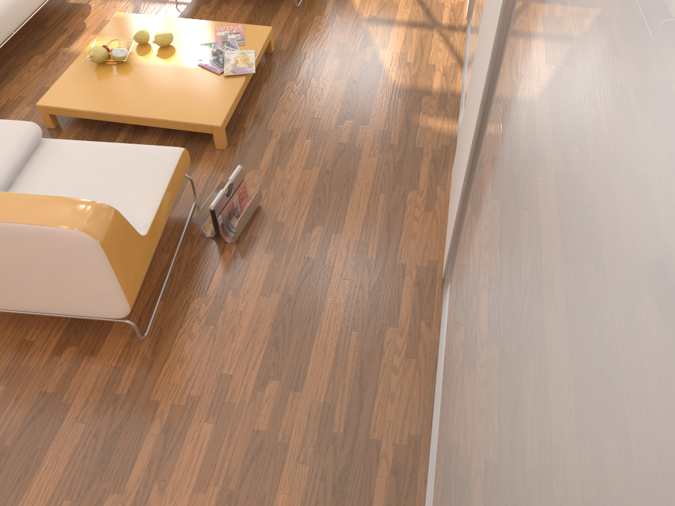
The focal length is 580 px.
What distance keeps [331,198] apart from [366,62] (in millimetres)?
1212

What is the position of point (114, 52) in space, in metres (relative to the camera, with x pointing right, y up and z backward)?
(-1.24, 1.11, -3.24)

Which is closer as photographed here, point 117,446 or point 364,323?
point 117,446

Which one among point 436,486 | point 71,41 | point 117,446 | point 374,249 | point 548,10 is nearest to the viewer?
point 548,10

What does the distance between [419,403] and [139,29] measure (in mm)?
2799

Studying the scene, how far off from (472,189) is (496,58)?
42 cm

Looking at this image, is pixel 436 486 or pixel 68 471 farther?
pixel 68 471

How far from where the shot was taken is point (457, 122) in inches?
125

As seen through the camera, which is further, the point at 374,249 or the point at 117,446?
the point at 374,249

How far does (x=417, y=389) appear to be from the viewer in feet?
6.99

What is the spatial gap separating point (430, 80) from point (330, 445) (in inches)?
89.5

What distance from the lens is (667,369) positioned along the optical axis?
365mm

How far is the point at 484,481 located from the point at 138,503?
4.42ft

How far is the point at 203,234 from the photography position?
263cm

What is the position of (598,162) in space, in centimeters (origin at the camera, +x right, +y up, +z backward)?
(25, 9, -57)

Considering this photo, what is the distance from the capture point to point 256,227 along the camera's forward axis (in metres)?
2.66

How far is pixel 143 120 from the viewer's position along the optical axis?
2.97m

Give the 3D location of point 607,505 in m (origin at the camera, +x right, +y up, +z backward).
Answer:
(0.20, -0.19, -0.43)

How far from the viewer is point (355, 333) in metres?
2.29

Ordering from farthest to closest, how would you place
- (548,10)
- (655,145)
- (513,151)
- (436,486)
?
(436,486) → (513,151) → (548,10) → (655,145)

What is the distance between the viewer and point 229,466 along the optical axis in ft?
6.39

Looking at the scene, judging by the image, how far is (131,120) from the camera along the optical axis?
2984 millimetres

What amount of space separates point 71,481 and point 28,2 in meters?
2.99
